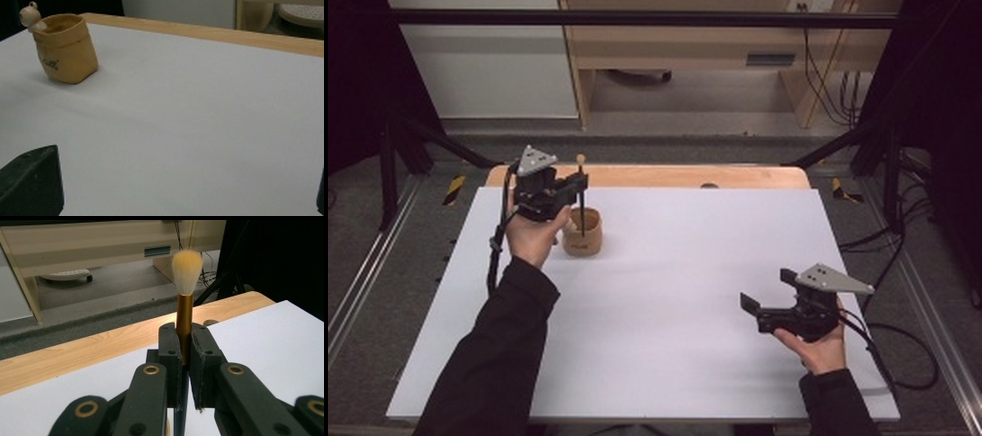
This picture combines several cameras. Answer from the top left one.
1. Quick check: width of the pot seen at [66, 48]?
Roughly 7.5 cm
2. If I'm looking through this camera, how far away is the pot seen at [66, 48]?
Roughly 36.2 cm
